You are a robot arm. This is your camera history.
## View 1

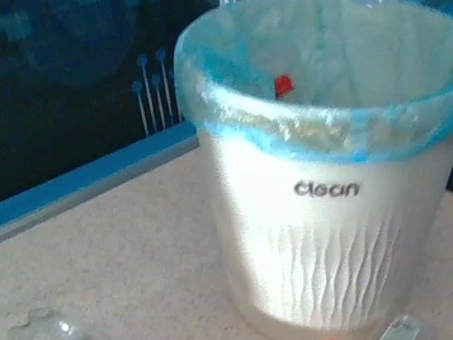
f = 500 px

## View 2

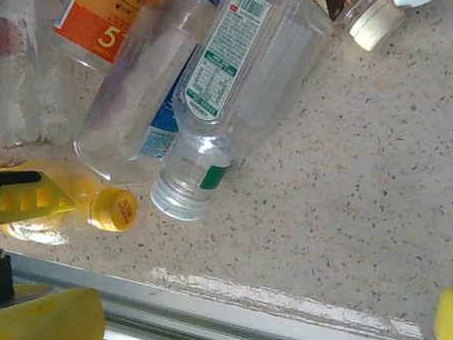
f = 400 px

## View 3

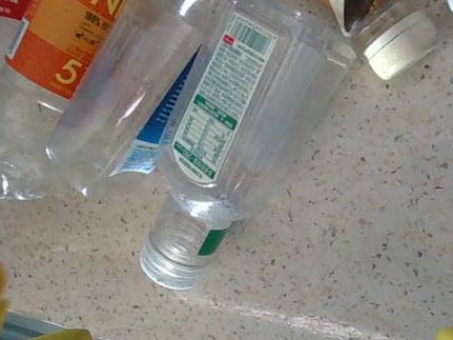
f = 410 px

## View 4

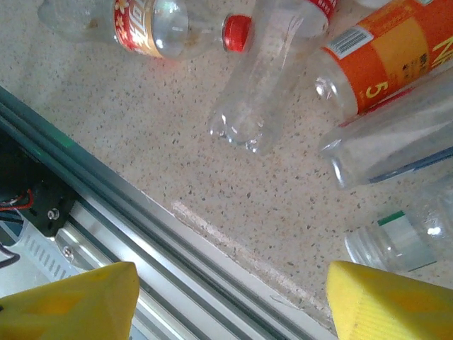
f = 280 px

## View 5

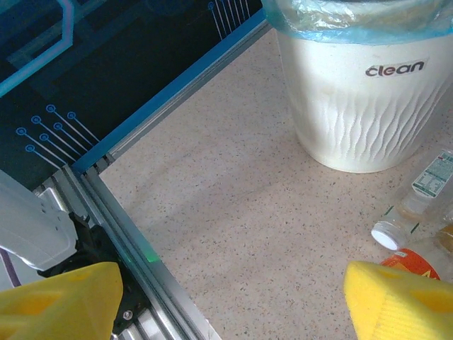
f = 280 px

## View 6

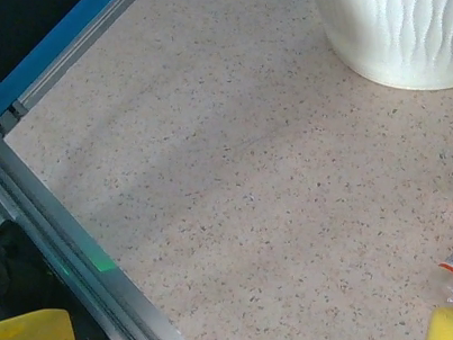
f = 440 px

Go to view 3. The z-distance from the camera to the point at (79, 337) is 86 millimetres.
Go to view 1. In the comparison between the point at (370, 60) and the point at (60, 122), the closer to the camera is the point at (370, 60).
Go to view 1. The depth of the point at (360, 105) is 547 millimetres.
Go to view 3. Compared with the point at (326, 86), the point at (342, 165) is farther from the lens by 36 millimetres.
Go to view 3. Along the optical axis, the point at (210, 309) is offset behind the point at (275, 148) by 75 millimetres.
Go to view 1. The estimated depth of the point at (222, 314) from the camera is 565 millimetres.
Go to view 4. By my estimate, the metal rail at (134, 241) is 311 millimetres from the camera.
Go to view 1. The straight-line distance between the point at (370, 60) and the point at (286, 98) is 100 millimetres.
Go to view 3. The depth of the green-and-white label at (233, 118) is 184 millimetres.
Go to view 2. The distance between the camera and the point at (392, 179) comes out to 246 millimetres.
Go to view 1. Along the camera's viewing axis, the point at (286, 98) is 561 millimetres out.
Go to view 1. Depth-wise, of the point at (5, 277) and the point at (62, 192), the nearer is the point at (5, 277).
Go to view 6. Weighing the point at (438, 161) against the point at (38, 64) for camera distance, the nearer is the point at (438, 161).
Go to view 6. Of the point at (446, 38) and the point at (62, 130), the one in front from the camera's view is the point at (446, 38).
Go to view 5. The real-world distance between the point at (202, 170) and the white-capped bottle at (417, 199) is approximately 356 millimetres.
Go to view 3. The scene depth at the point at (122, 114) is 236 millimetres.
